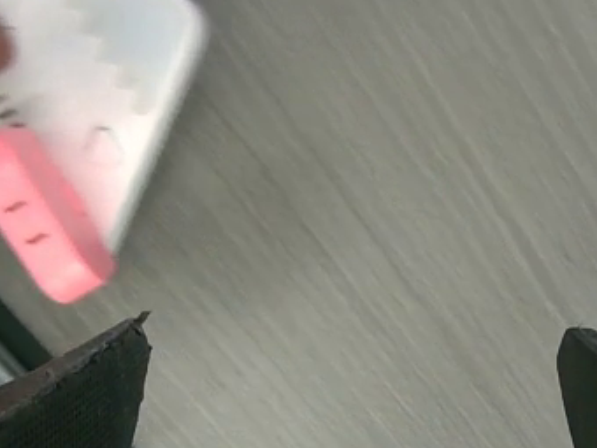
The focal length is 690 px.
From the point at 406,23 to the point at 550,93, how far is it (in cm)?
8.7

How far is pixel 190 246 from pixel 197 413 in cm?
8.4

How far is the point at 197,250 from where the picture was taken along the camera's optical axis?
343 mm

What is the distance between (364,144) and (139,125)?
11.4 centimetres

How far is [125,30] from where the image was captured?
28.5 centimetres

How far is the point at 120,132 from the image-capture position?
291 millimetres

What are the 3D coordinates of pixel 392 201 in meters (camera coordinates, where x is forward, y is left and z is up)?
(0.355, -0.049, 0.012)

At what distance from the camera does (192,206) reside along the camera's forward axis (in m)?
0.34

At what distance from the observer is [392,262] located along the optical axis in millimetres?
358

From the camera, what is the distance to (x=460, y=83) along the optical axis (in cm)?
35.5

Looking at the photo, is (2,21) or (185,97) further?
(185,97)

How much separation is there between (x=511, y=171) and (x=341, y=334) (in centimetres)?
12.6

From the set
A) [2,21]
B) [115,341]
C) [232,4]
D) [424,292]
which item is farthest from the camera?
[424,292]

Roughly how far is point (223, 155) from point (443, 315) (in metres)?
0.14

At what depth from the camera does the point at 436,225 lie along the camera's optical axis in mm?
360

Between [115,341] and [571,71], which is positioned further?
[571,71]

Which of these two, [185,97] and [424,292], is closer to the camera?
[185,97]

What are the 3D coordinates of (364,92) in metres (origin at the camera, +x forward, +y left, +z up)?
(0.349, -0.034, 0.066)

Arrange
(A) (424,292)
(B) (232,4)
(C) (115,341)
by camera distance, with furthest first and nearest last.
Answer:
1. (A) (424,292)
2. (B) (232,4)
3. (C) (115,341)

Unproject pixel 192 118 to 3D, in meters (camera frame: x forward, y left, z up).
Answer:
(0.338, 0.050, 0.050)

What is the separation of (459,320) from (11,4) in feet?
0.83

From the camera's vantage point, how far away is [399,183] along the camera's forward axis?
35.5 cm

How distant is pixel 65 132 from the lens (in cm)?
28.9
